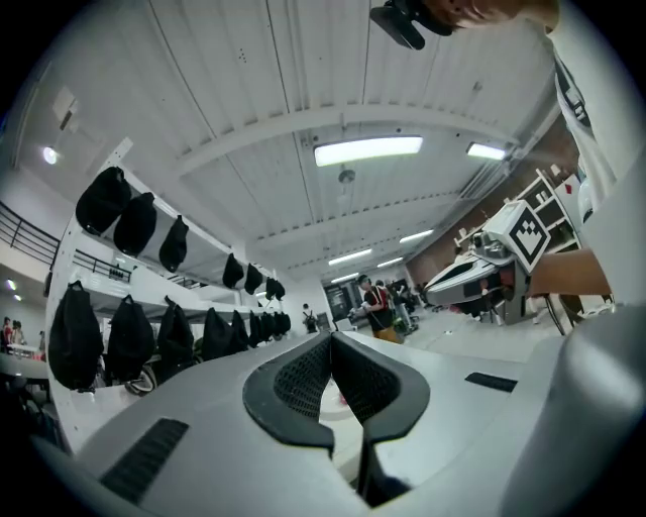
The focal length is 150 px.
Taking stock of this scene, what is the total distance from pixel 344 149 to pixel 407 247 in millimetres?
4611

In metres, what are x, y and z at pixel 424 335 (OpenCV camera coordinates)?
(2.357, 1.907, 3.067)

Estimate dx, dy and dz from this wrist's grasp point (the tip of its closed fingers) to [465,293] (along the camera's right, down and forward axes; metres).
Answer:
(0.167, -0.007, 0.040)

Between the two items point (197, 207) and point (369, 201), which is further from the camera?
point (369, 201)

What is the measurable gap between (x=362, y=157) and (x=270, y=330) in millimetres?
1947

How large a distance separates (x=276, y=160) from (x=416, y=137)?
1606mm

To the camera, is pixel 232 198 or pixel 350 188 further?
pixel 350 188

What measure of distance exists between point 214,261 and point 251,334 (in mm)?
676

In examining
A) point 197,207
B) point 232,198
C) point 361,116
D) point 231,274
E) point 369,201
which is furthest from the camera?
point 369,201

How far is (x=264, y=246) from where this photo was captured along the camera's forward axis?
9.937 ft

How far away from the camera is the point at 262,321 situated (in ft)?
4.141

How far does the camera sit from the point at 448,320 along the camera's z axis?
3.262 meters

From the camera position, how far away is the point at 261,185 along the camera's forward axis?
6.045 feet

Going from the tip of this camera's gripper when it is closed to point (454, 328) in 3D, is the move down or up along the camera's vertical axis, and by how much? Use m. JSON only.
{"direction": "down", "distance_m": 1.544}

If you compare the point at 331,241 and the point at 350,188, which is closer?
the point at 350,188

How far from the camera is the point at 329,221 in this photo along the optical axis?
3118 millimetres

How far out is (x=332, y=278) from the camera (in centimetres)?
501.7

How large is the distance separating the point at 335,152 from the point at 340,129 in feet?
1.435

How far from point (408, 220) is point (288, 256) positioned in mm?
3511

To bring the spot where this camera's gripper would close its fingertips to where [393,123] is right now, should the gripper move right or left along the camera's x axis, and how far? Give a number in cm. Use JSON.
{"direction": "right", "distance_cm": 80.6}

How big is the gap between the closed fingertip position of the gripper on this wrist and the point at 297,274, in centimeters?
483.8

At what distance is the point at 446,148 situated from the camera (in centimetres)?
186.7

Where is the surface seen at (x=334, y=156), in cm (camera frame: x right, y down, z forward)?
(8.2, -99.0, 134.6)

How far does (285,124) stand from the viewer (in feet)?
3.655

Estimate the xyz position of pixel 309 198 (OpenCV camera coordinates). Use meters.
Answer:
(-0.270, -0.935, 2.360)

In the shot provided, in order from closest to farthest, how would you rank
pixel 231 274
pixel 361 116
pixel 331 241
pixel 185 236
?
pixel 185 236 < pixel 231 274 < pixel 361 116 < pixel 331 241

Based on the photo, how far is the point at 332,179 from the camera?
2125mm
